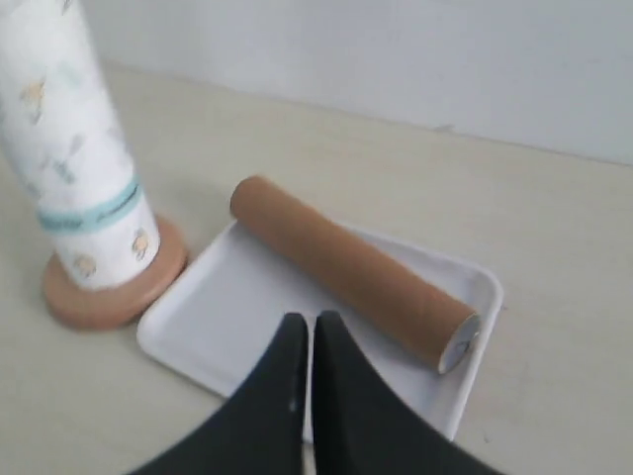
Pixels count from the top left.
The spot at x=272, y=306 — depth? 0.438 meters
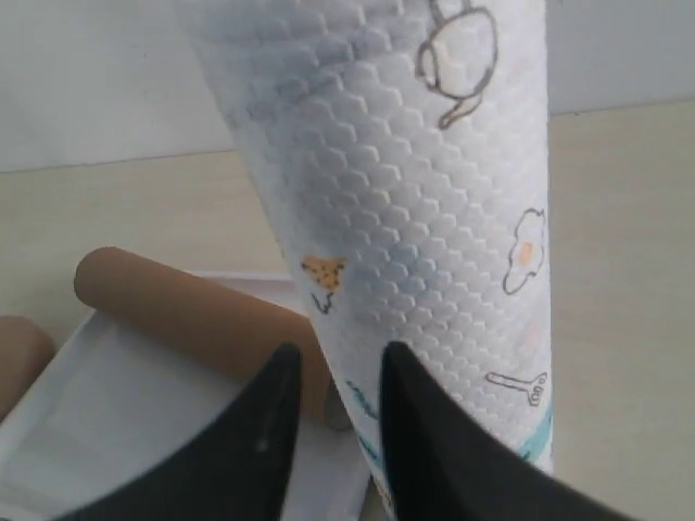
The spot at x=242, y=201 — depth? 0.540 meters
